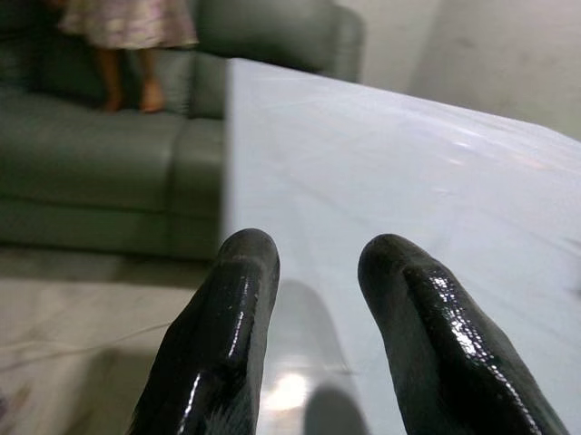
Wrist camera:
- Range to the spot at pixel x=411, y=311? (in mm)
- 72 millimetres.
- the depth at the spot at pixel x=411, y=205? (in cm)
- 25.9 centimetres.
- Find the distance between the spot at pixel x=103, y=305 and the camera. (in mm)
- 1007 millimetres.
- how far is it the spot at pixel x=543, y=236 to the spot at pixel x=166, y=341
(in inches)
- 11.2 inches.
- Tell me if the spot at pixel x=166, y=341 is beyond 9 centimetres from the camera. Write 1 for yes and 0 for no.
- 0
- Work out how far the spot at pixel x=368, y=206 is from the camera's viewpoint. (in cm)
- 24.2 centimetres.
